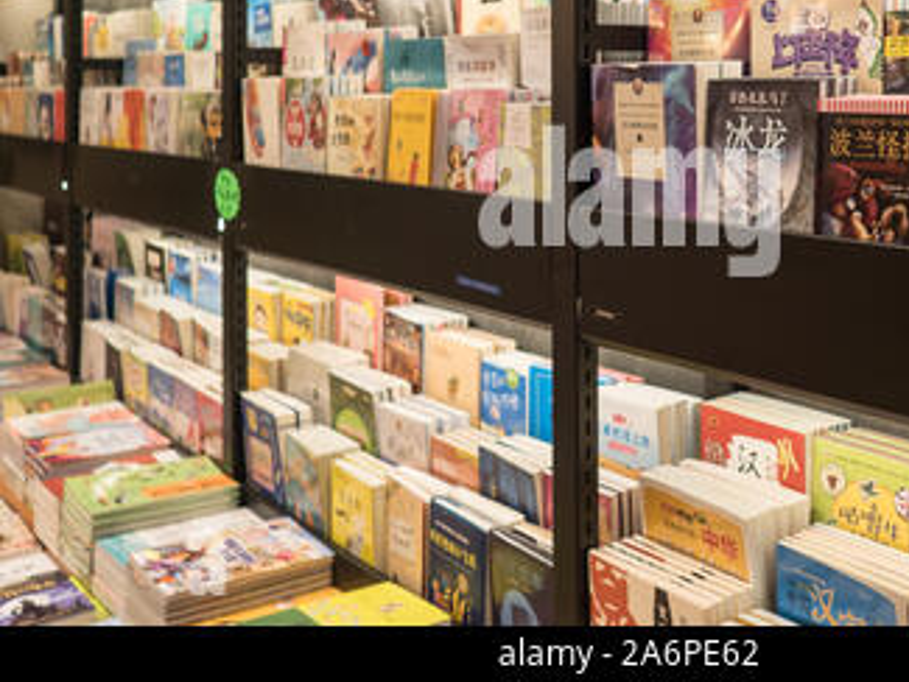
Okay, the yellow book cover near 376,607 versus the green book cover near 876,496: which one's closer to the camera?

The green book cover.

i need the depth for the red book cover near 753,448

208.6 cm.

